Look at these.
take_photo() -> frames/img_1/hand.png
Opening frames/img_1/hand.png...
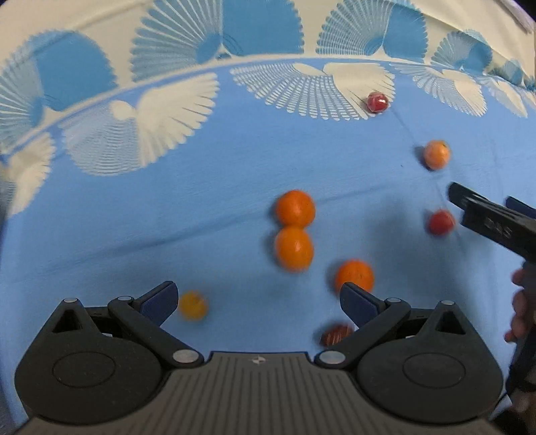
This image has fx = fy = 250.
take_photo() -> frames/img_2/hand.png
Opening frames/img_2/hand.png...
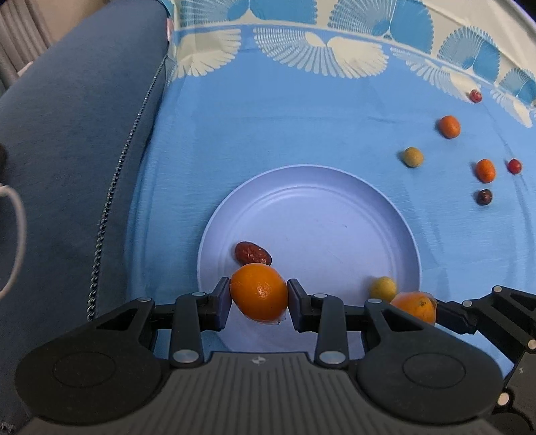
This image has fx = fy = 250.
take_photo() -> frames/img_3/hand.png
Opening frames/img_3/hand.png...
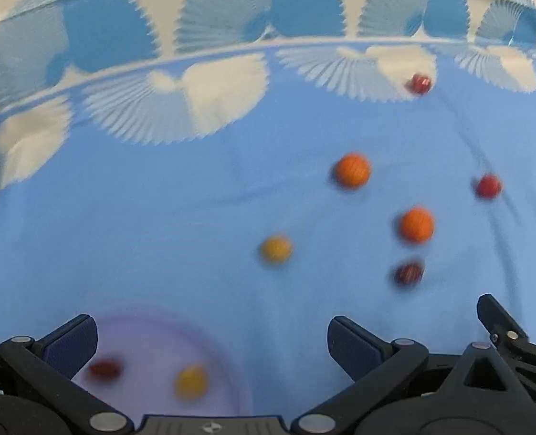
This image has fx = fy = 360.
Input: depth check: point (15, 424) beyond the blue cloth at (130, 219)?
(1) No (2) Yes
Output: 1
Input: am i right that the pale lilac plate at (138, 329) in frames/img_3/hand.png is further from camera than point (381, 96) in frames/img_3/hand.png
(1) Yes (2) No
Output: 2
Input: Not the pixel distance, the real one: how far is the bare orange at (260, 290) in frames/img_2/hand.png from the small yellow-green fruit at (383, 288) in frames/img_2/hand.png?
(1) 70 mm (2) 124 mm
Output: 2
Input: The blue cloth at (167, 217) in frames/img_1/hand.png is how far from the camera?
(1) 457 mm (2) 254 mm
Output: 2
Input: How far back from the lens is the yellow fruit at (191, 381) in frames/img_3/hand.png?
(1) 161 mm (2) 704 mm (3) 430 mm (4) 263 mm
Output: 4
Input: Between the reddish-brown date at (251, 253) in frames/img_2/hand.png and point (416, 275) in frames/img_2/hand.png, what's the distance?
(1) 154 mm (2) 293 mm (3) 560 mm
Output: 1
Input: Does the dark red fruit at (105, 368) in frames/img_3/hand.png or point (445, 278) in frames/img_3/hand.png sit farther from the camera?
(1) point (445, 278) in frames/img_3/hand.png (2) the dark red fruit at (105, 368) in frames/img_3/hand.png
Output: 1
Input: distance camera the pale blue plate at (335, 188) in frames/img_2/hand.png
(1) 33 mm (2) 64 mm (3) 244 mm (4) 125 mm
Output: 3
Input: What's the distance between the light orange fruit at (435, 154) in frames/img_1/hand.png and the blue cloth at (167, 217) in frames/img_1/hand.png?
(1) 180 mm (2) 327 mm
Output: 2
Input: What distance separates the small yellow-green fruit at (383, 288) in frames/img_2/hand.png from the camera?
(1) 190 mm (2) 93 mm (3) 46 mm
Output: 1
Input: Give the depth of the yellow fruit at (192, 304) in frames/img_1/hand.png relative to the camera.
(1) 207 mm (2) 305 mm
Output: 1
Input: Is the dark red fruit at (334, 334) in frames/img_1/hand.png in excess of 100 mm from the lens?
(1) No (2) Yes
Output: 2
